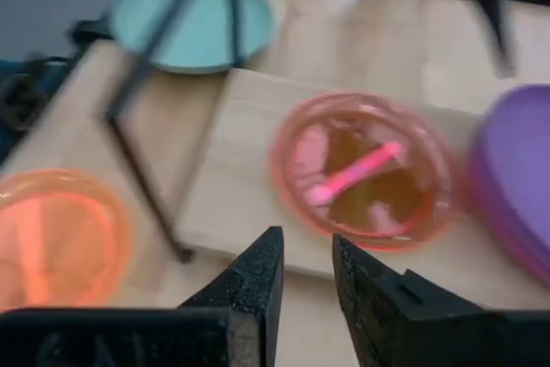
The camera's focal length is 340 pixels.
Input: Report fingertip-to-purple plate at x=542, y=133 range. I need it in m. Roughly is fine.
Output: 0.32 meters.
